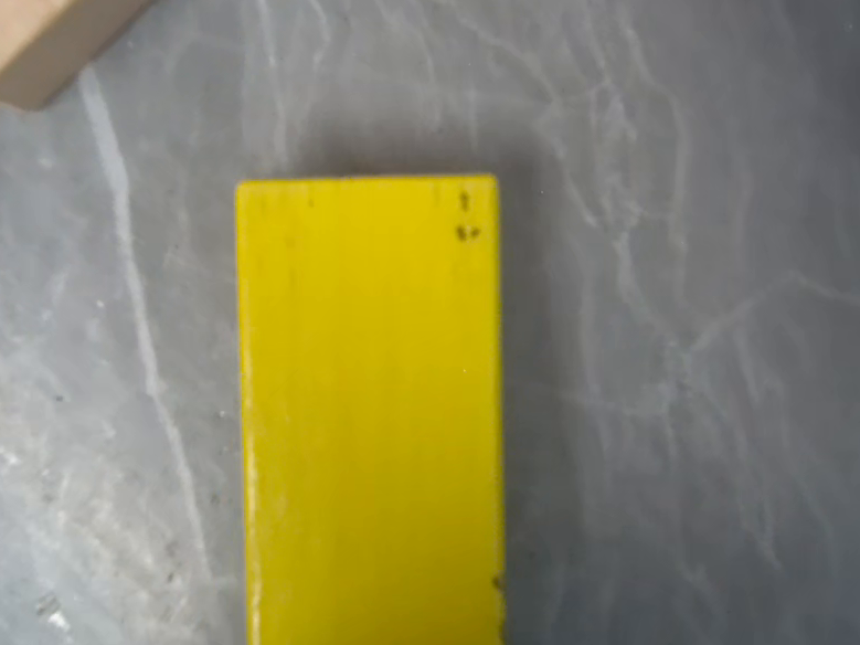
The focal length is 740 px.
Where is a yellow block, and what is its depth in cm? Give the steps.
Pixel: (369, 260)
Endpoints: (247, 585), (503, 579)
Apparent size = sqrt((503 - 247)^2 + (585 - 579)^2) = 256 px
Physical size ≈ 2.8 cm
Distance from the camera = focal length * physical size / apparent size = 740 * 2.8 / 256 = 8.1 cm
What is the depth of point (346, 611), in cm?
8.1
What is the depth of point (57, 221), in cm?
10.0
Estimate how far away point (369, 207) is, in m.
0.082
